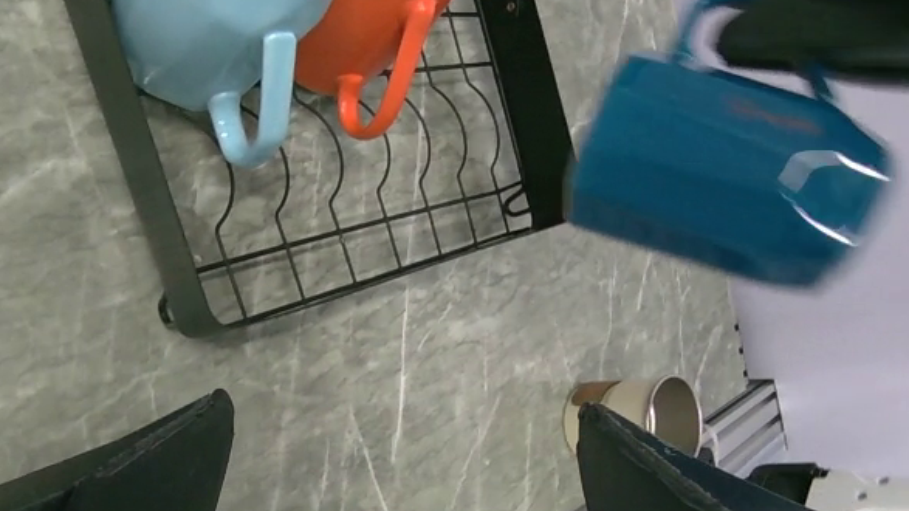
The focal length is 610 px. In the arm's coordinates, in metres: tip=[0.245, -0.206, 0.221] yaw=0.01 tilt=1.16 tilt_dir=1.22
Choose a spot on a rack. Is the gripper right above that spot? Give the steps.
Rack: pixel (343, 216)
Spot straight below the gripper: (161, 419)
Error right in the image: about 0.098 m
Error up in the image: about 0.130 m
Image right, in the arm's axes = (cos(yaw), sin(yaw)) = (cos(0.01), sin(0.01)) = (1.000, 0.010)
Image up, in the arm's axes = (-sin(yaw), cos(yaw)) = (-0.010, 1.000)
Move = error right * image right + error up * image up = 0.098 * (1.000, 0.010) + 0.130 * (-0.010, 1.000) = (0.097, 0.131) m
New position = tip + move = (0.245, -0.206) + (0.097, 0.131) = (0.342, -0.075) m
Distance to move = sqrt(0.097^2 + 0.131^2) = 0.163 m
Lined up (within 0.02 m)? 0.163 >= 0.02, so no
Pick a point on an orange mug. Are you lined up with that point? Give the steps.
Orange mug: pixel (373, 27)
Spot straight below the gripper: (161, 419)
Error right in the image: about 0.057 m
Error up in the image: about 0.191 m
Image right, in the arm's axes = (cos(yaw), sin(yaw)) = (cos(0.01), sin(0.01)) = (1.000, 0.010)
Image up, in the arm's axes = (-sin(yaw), cos(yaw)) = (-0.010, 1.000)
Move = error right * image right + error up * image up = 0.057 * (1.000, 0.010) + 0.191 * (-0.010, 1.000) = (0.055, 0.192) m
New position = tip + move = (0.245, -0.206) + (0.055, 0.192) = (0.300, -0.014) m
Distance to move = sqrt(0.055^2 + 0.192^2) = 0.200 m
Lined up (within 0.02 m)? 0.200 >= 0.02, so no
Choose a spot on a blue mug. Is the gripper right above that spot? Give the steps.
Blue mug: pixel (720, 169)
Spot straight below the gripper: (161, 419)
Error right in the image: about 0.137 m
Error up in the image: about 0.098 m
Image right, in the arm's axes = (cos(yaw), sin(yaw)) = (cos(0.01), sin(0.01)) = (1.000, 0.010)
Image up, in the arm's axes = (-sin(yaw), cos(yaw)) = (-0.010, 1.000)
Move = error right * image right + error up * image up = 0.137 * (1.000, 0.010) + 0.098 * (-0.010, 1.000) = (0.136, 0.099) m
New position = tip + move = (0.245, -0.206) + (0.136, 0.099) = (0.381, -0.107) m
Distance to move = sqrt(0.136^2 + 0.099^2) = 0.168 m
Lined up (within 0.02 m)? 0.168 >= 0.02, so no
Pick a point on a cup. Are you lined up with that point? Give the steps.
Cup: pixel (663, 406)
Spot straight below the gripper: (161, 419)
Error right in the image: about 0.371 m
Error up in the image: about 0.019 m
Image right, in the arm's axes = (cos(yaw), sin(yaw)) = (cos(0.01), sin(0.01)) = (1.000, 0.010)
Image up, in the arm's axes = (-sin(yaw), cos(yaw)) = (-0.010, 1.000)
Move = error right * image right + error up * image up = 0.371 * (1.000, 0.010) + 0.019 * (-0.010, 1.000) = (0.371, 0.023) m
New position = tip + move = (0.245, -0.206) + (0.371, 0.023) = (0.616, -0.183) m
Distance to move = sqrt(0.371^2 + 0.023^2) = 0.372 m
Lined up (within 0.02 m)? 0.372 >= 0.02, so no
